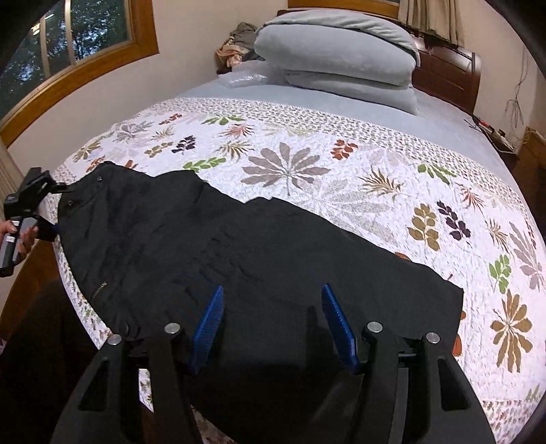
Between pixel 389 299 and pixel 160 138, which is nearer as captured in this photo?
pixel 389 299

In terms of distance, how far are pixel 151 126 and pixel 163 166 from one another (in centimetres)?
33.4

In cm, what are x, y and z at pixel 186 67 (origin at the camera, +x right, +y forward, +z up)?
(-70.7, 122.3, 134.5)

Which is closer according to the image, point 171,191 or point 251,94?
point 171,191

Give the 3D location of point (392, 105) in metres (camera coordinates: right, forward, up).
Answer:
(0.477, 0.625, 0.506)

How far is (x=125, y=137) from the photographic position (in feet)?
1.723

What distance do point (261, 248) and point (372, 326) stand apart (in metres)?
0.132

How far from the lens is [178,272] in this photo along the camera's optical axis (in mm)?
195

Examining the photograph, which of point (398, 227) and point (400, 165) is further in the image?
point (400, 165)

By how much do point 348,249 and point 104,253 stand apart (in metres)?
0.306

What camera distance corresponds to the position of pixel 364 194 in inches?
12.22

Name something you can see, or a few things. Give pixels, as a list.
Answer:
- pants (239, 246)

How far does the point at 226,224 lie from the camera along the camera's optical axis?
225 mm

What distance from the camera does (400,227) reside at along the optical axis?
0.258m

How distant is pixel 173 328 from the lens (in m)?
0.072

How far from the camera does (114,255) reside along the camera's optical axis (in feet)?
0.729

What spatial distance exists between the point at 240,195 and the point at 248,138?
8.45 inches

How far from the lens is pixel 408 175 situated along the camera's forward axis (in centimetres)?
33.9
